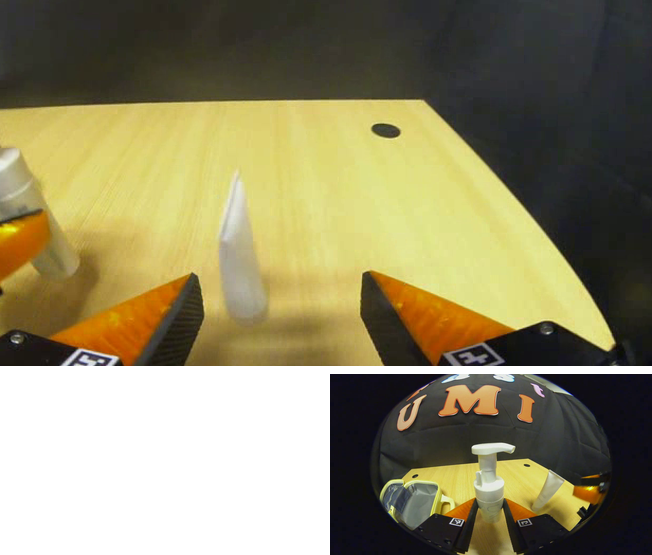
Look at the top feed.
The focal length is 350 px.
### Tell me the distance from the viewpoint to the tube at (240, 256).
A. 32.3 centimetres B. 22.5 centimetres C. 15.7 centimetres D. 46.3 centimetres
B.

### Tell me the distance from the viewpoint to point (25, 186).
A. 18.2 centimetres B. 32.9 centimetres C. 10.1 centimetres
A.

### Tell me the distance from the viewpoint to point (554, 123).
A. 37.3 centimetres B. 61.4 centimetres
B.

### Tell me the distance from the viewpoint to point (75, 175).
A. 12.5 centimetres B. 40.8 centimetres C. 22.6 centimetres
B.

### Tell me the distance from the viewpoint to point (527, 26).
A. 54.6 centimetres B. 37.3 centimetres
A.

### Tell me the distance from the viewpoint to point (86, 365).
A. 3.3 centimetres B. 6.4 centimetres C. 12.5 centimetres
B.

